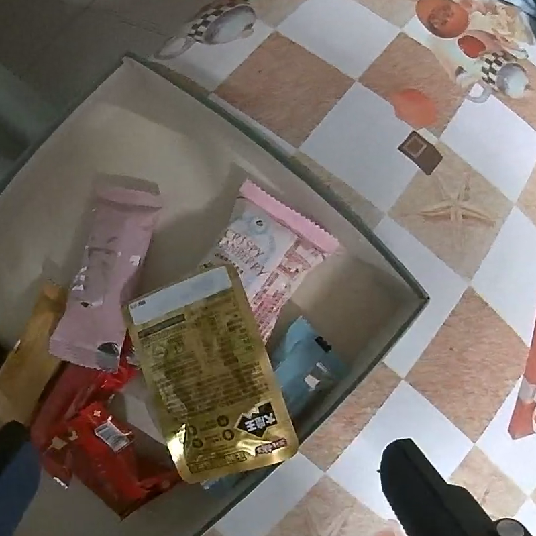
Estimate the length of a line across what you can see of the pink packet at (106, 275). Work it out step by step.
Physical size ≈ 3.2 cm
Opposite edges: (80, 268), (136, 283)
Apparent size = √((136 - 80)² + (283 - 268)²) = 58 px
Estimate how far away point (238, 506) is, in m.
0.218
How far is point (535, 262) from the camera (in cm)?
19.6
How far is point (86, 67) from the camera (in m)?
0.911
